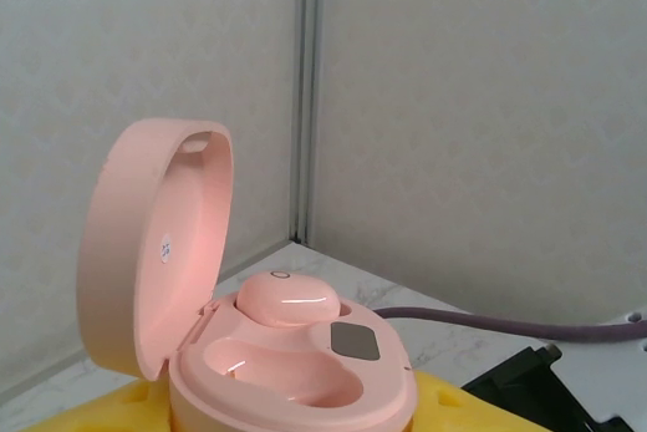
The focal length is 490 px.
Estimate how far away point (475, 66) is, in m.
0.693
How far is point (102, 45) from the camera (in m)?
0.557
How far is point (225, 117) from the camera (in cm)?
74.8
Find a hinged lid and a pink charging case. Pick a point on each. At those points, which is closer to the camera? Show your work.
Hinged lid: pixel (174, 189), depth ≈ 8.9 cm
Pink charging case: pixel (302, 422), depth ≈ 6.1 cm
Comparison: 6.1 < 8.9
Closer: pink charging case
